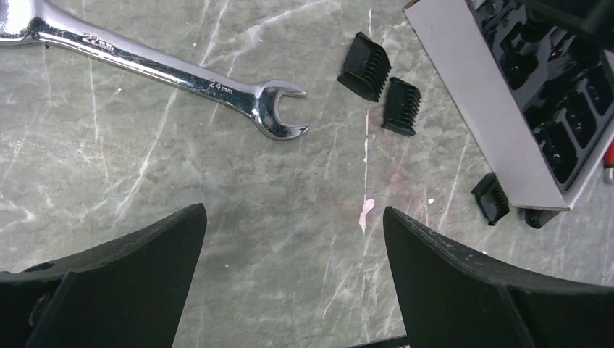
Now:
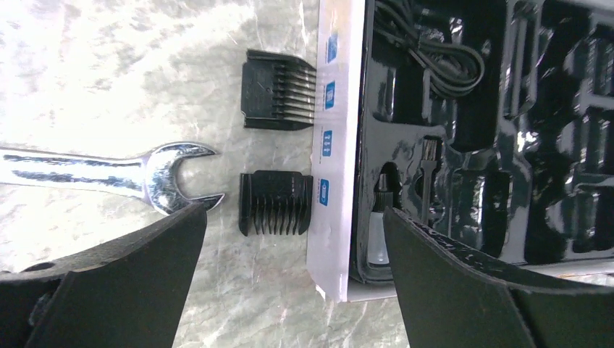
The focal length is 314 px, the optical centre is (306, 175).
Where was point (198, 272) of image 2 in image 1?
[277, 187]
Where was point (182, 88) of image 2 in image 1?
[287, 44]
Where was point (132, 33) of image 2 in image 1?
out of view
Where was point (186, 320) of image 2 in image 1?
[261, 225]
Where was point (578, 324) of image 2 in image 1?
on the gripper
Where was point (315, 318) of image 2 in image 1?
[355, 248]
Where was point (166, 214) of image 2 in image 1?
[263, 134]
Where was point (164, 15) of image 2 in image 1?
out of view
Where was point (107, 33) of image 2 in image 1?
out of view
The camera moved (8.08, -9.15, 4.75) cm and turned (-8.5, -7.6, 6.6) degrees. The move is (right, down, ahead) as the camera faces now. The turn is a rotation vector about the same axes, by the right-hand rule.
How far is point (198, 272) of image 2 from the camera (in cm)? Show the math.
Same point in image 1: (277, 187)
Lens distortion: small
With the camera's turn undone = (277, 187) rotated by (8.5, 7.6, -6.6) degrees = (318, 141)
Parallax in y = 141 - 272 = -131 px
Pixels from centre = 141 - 175 = -34 px
Depth = (focal length × move down - pixels from centre × move ahead) / parallax = (314 × (-9.15) - (-34) × 4.75) / (-131) = (-2873.1 - (-161.5)) / (-131) = -2711.6 / (-131) = 20.7 cm
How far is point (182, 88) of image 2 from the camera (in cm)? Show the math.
Same point in image 1: (287, 44)
Lens distortion: small
With the camera's turn undone = (287, 44) rotated by (8.5, 7.6, -6.6) degrees = (310, -13)
Parallax in x = 310 - 182 = 128 px
Pixels from centre = 310 - 306 = 4 px
Depth = (focal length × move right - pixels from centre × move ahead) / parallax = (314 × 8.08 - 4 × 4.75) / 128 = (2537.12 - 19) / 128 = 2518.12 / 128 = 19.7 cm
